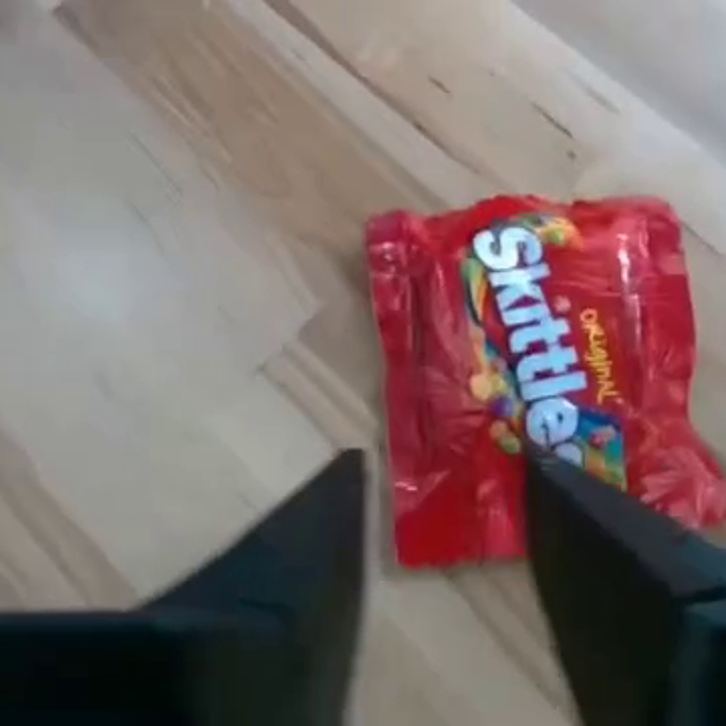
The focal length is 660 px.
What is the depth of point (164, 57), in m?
0.175
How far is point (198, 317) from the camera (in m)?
0.155
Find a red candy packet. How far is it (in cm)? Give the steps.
Position in the image: (529, 289)
Edge pixels: (385, 393), (695, 351)
Span in pixels = √((695 - 385)² + (393 - 351)²) = 313 px
True span ≈ 6.8 cm
Distance = focal length × true span / span in pixels = 660 × 6.8 / 313 = 14.3 cm
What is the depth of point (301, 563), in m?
0.066
